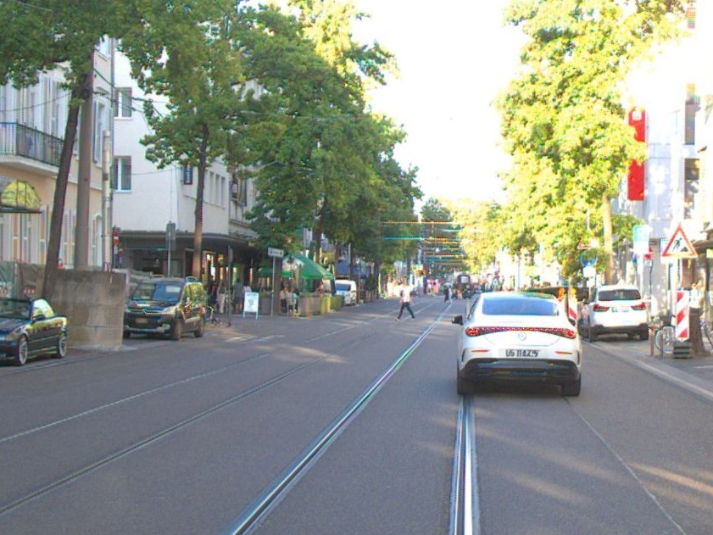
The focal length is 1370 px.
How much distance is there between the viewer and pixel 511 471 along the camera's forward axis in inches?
447

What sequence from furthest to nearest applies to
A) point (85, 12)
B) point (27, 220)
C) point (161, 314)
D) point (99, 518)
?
point (27, 220) → point (161, 314) → point (85, 12) → point (99, 518)

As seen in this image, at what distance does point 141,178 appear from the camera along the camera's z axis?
66.8 m

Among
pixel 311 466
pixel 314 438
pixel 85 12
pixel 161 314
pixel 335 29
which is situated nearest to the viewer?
pixel 311 466

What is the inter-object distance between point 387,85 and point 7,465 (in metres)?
60.8

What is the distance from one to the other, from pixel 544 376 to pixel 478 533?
1035 centimetres

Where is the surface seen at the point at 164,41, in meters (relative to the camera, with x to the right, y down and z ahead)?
(-4.11, -4.63, 30.20)

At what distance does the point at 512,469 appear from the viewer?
1149 centimetres

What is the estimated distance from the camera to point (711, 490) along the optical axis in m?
10.4

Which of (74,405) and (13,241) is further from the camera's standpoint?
(13,241)

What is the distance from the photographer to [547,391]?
20.4 metres

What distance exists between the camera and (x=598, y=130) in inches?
1908

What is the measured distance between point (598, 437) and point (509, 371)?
183 inches

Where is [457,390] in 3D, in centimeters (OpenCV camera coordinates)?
(151, 175, 2046)

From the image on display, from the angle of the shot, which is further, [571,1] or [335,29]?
[335,29]

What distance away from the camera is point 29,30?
1194 inches

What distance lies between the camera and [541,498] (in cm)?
998

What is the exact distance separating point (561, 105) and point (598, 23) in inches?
174

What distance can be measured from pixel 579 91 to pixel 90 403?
34096mm

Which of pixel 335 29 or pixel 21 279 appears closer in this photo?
pixel 21 279

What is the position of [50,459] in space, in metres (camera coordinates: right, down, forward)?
(-2.68, 1.61, 12.37)

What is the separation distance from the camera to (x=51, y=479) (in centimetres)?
1104

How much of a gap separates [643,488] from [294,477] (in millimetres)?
2844
